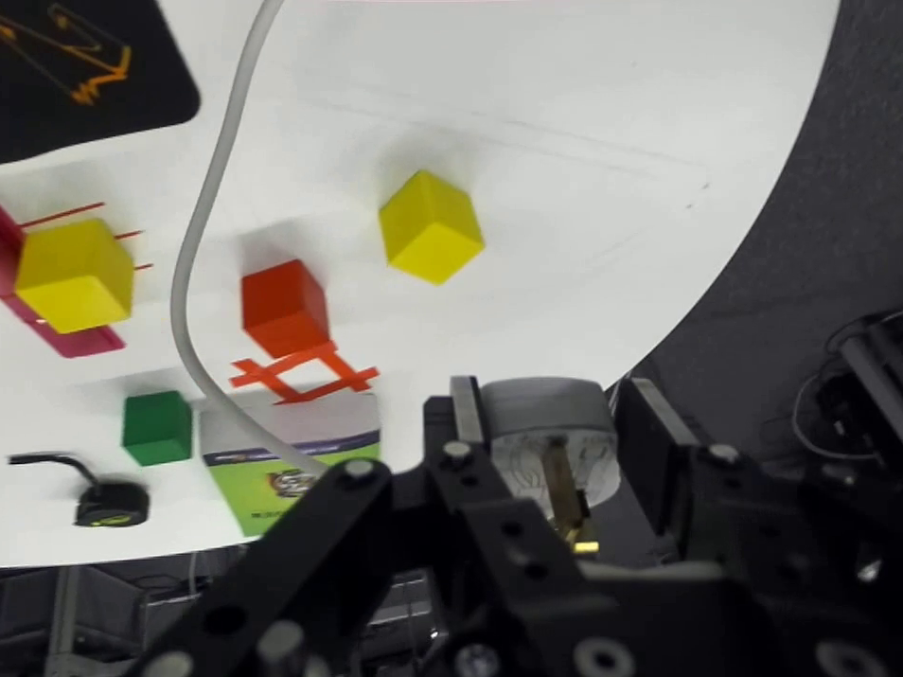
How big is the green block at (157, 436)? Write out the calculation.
Real size ~ 6.4 cm
Opposite edges: (152, 394), (161, 463)
Apparent size = sqrt((161 - 152)**2 + (463 - 394)**2) = 70 px
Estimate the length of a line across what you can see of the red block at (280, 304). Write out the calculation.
Real size ~ 6.5 cm
Opposite edges: (269, 269), (296, 351)
Apparent size = sqrt((296 - 269)**2 + (351 - 269)**2) = 86 px
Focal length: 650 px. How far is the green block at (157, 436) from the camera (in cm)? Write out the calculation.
Distance from the camera = focal length * real size / apparent size = 650 * 6.4 / 70 = 59.4 cm
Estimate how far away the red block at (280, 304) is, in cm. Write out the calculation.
Distance from the camera = focal length * real size / apparent size = 650 * 6.5 / 86 = 49.1 cm
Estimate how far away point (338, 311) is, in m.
0.546
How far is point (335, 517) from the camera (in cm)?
10.6
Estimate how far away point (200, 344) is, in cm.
55.2
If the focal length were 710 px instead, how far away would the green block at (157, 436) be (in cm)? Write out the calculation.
Distance from the camera = focal length * real size / apparent size = 710 * 6.4 / 70 = 64.9 cm
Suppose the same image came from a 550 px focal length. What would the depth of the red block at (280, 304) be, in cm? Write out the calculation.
Distance from the camera = focal length * real size / apparent size = 550 * 6.5 / 86 = 41.6 cm
